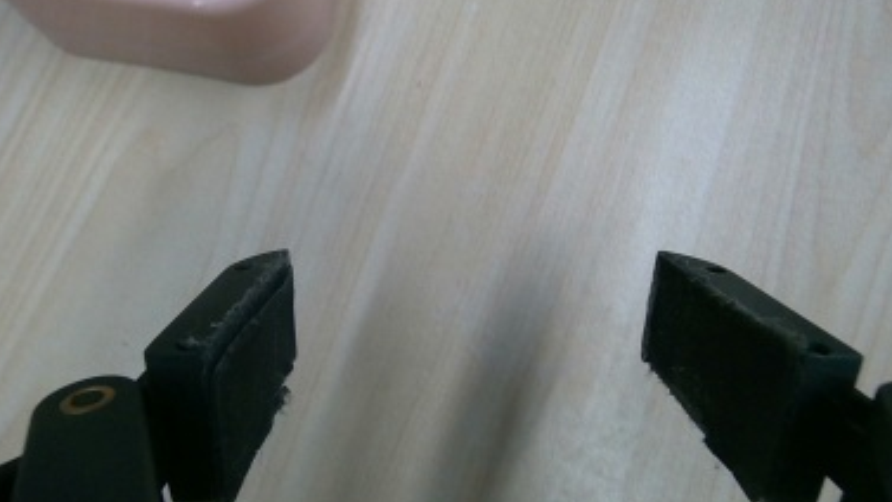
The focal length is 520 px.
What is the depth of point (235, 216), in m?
0.139
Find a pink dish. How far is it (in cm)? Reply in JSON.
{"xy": [178, 22], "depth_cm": 11.8}
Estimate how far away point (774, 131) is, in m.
0.144
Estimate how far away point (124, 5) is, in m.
0.116
